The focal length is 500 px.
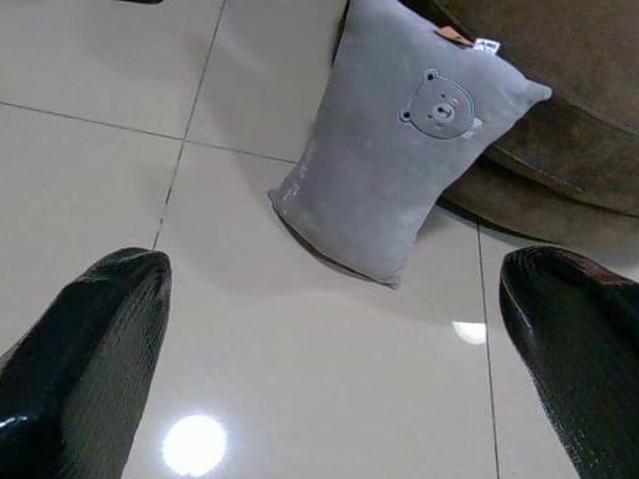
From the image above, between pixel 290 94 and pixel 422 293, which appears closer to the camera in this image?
pixel 422 293

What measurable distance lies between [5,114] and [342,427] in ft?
2.512

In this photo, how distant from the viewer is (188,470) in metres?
0.660

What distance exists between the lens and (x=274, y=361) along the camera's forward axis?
751 millimetres

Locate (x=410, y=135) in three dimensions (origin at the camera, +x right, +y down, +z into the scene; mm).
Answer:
(113, -131, 633)

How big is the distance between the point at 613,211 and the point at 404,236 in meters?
0.335

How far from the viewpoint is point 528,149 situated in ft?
2.350

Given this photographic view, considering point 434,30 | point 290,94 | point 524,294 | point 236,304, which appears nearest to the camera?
point 524,294

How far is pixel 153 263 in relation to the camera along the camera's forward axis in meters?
0.090

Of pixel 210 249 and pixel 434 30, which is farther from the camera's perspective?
pixel 210 249

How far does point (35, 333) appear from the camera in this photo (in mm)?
66

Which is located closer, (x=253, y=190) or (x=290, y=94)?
(x=253, y=190)

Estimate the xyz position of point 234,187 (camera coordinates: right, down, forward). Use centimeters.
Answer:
(-14.9, -9.2, 87.3)

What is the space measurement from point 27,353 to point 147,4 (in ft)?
3.750

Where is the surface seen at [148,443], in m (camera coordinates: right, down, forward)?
(-0.226, 0.269, 0.663)

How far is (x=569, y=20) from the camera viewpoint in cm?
62.8

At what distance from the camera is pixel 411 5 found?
2.251 ft

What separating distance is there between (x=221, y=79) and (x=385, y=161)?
46.8 centimetres

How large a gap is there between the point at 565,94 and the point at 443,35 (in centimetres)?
16.9

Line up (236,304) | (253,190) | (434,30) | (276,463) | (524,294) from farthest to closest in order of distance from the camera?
(253,190)
(236,304)
(276,463)
(434,30)
(524,294)

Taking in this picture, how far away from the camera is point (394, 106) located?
2.060 ft

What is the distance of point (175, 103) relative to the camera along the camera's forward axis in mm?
928

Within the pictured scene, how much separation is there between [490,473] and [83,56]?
99.6 centimetres
